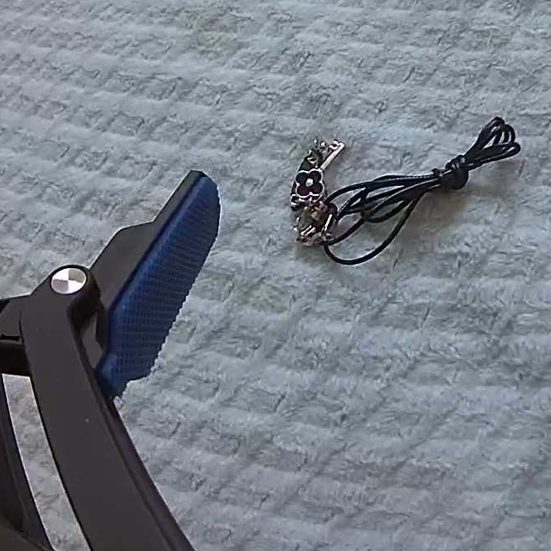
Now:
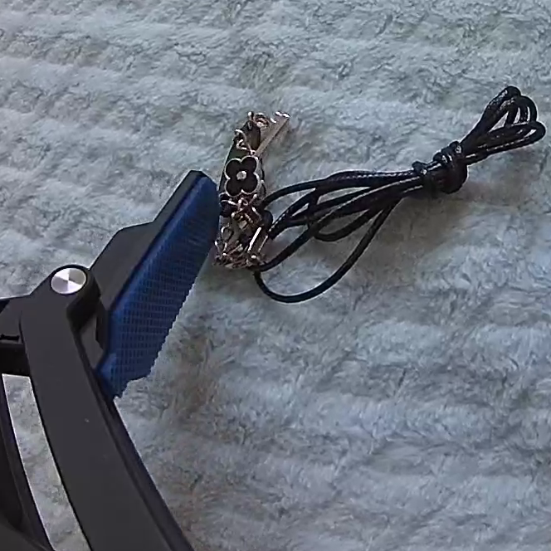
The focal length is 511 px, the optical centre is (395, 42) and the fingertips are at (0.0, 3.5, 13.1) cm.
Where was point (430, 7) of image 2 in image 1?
[441, 61]
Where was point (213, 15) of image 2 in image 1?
[281, 64]
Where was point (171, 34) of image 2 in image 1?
[248, 78]
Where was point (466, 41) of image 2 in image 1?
[467, 86]
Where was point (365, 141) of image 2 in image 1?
[398, 155]
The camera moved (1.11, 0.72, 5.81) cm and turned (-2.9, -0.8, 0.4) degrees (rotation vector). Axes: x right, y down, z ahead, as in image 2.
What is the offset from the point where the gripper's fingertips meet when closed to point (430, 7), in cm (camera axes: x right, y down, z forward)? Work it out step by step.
Match in image 1: (441, 61)
Lens distortion: small
With the camera's turn undone = (441, 61) rotated by (2.9, 0.8, -0.4) degrees = (448, 35)
Shift in y = 35 - 7 = 28 px
Pixels from centre = 35 - 42 = -7 px
Depth = (focal length · move down - pixels from centre · move ahead) / shift = (511 · 0.72 - (-7) · 5.81) / 28 = (367.92 - (-40.67)) / 28 = 408.59 / 28 = 14.6 cm
Right of the camera = (x - centre x) · depth / focal length = (430 - 395) · 14.6 / 511 = 1.0 cm
Down from the camera = (y - centre y) · depth / focal length = (7 - 42) · 14.6 / 511 = -1.0 cm
From the fingertips = (right, down, depth) - fingertips = (1.0, -1.0, 14.6) - (0.0, 3.5, 13.1) = (1.0, -4.5, 1.5) cm
Between the fingers? no
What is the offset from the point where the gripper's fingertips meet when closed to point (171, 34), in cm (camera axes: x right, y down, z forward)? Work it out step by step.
Match in image 1: (248, 78)
Lens distortion: too large to triangulate
Depth by eye ≈ 14.2 cm
Right of the camera ≈ -6.7 cm
Down from the camera ≈ -0.2 cm
From the fingertips = (right, down, depth) - fingertips = (-6.7, -0.2, 14.2) - (0.0, 3.5, 13.1) = (-6.7, -3.7, 1.1) cm
Between the fingers? no
